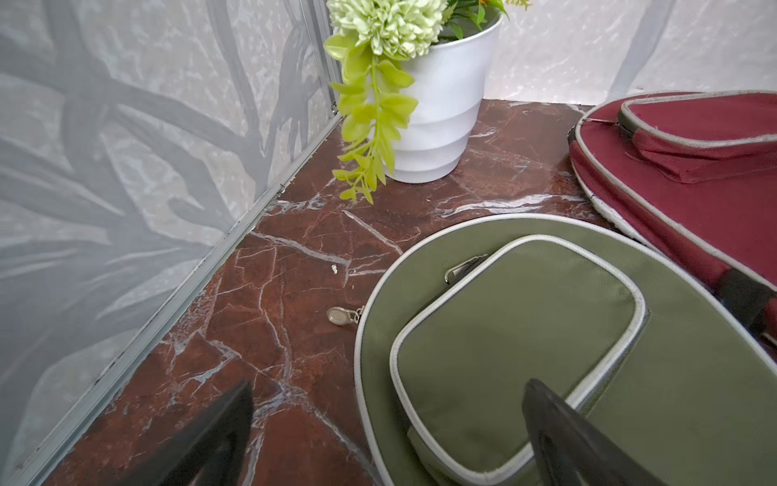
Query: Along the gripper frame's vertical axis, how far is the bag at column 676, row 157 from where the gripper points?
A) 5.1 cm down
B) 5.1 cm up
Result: B
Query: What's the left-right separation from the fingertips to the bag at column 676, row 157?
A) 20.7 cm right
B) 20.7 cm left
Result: A
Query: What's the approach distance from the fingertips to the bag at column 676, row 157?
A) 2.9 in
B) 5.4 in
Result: B
